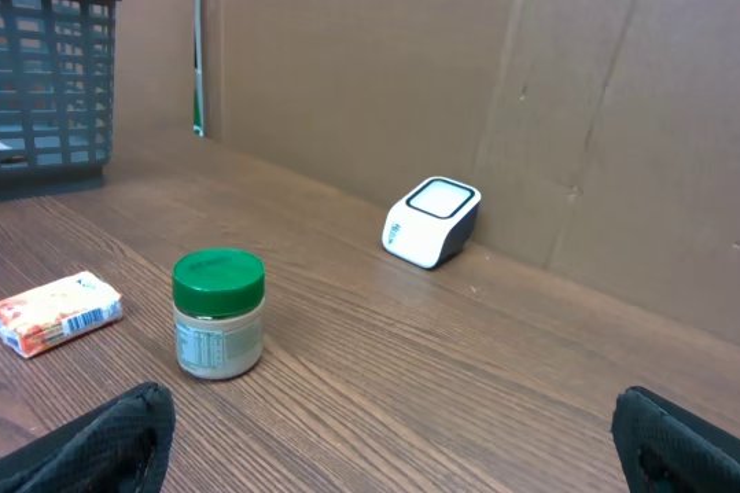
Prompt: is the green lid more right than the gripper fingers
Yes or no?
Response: No

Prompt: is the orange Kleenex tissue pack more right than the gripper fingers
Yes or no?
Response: No

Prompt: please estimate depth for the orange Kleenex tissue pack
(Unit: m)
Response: 0.354

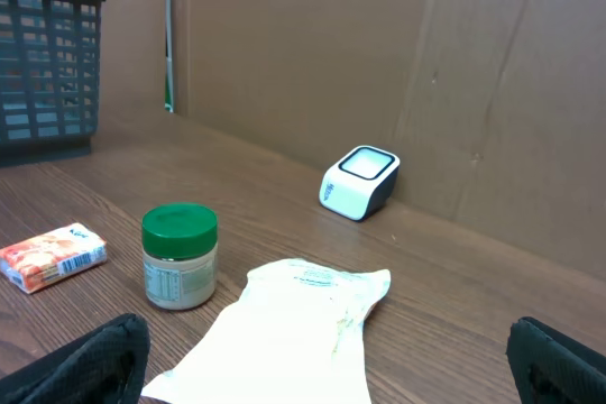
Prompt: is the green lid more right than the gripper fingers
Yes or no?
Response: No

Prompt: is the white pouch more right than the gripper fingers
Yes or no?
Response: No

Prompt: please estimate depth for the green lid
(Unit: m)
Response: 0.328

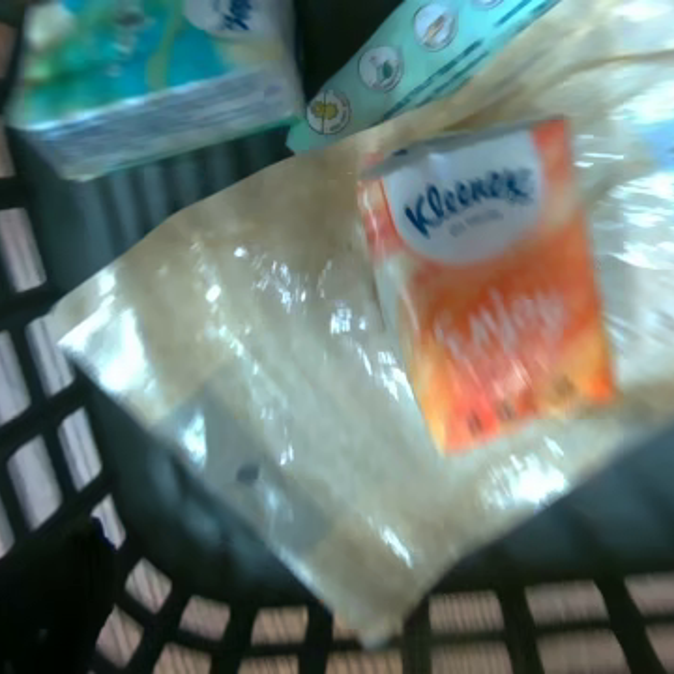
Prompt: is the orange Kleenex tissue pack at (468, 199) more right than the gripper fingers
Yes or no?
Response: Yes

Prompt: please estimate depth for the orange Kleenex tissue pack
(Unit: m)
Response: 0.143

